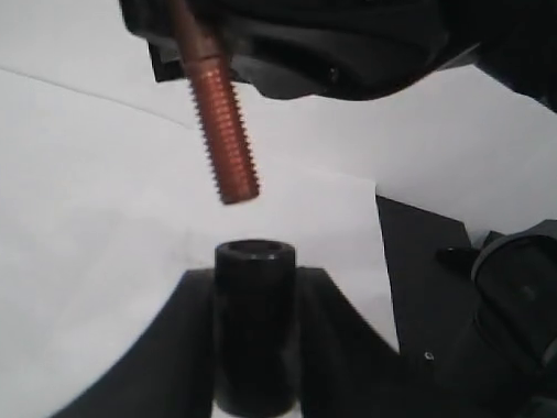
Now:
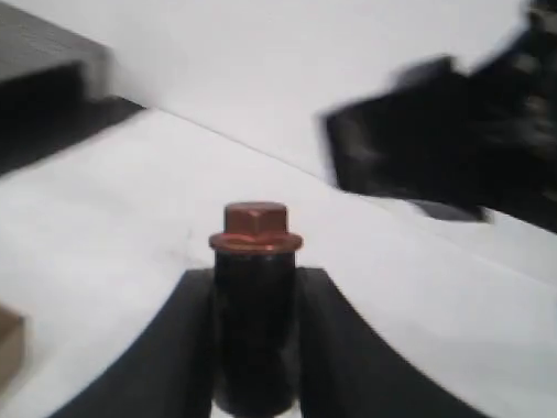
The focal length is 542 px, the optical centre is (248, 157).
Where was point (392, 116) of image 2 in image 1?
moved
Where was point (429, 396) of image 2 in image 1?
on the gripper
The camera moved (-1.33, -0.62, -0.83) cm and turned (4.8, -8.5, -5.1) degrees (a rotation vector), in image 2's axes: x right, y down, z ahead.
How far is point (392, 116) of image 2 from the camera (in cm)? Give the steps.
Match in image 1: it moved, so can't triangulate
Depth ≈ 21.1 cm
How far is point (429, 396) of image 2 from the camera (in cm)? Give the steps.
Match in image 1: it moves with the camera, so can't triangulate
Depth ≈ 7.0 cm
